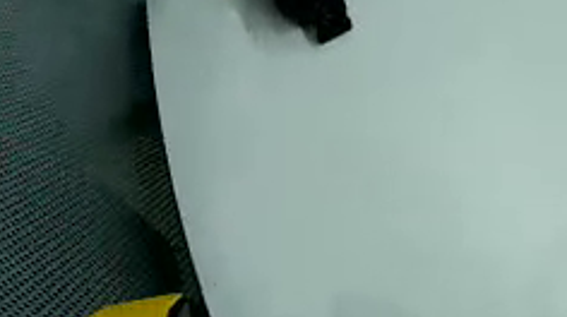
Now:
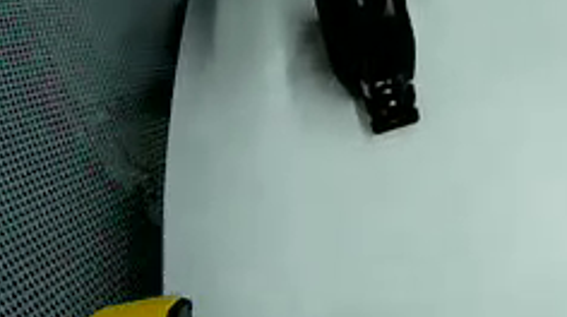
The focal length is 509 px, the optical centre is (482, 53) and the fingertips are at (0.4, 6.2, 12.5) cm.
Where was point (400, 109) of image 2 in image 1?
[336, 19]
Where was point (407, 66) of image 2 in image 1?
out of view
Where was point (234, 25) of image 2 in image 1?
out of view
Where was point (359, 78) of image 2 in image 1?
[300, 8]
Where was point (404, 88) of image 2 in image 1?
[336, 3]
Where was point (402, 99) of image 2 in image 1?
[337, 12]
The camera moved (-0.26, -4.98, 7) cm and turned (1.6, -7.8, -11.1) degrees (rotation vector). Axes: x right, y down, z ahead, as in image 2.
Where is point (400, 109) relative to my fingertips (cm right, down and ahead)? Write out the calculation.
Match in image 1: (336, 19)
Lens distortion: small
Without the rotation = (336, 19) rotated by (-1.6, 7.8, 11.1) degrees = (416, 14)
Disparity in y = 14 - 109 = -95 px
Pixels from centre = 14 - 53 = -39 px
Depth = (focal length × move down - pixels from centre × move ahead) / disparity = (509 × (-4.98) - (-39) × 7) / (-95) = (-2534.82 - (-273)) / (-95) = -2261.82 / (-95) = 23.8 cm
Right of the camera = (x - centre x) × depth / focal length = (400 - 482) × 23.8 / 509 = -3.8 cm
Down from the camera = (y - centre y) × depth / focal length = (109 - 53) × 23.8 / 509 = 2.6 cm
Offset = (right, down, depth) - fingertips = (-3.8, 2.6, 23.8) - (0.4, 6.2, 12.5) = (-4.2, -3.6, 11.3) cm
Would the fingertips close on that exact spot? no
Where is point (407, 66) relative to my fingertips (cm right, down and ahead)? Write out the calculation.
Match in image 1: out of view, so can't triangulate
Depth by eye ≈ 25.5 cm
Right of the camera = (x - centre x) × depth / focal length = (407 - 482) × 25.5 / 509 = -3.8 cm
Down from the camera = (y - centre y) × depth / focal length = (66 - 53) × 25.5 / 509 = 0.7 cm
Offset = (right, down, depth) - fingertips = (-3.8, 0.7, 25.5) - (0.4, 6.2, 12.5) = (-4.2, -5.5, 13.0) cm
Would the fingertips close on that exact spot? no
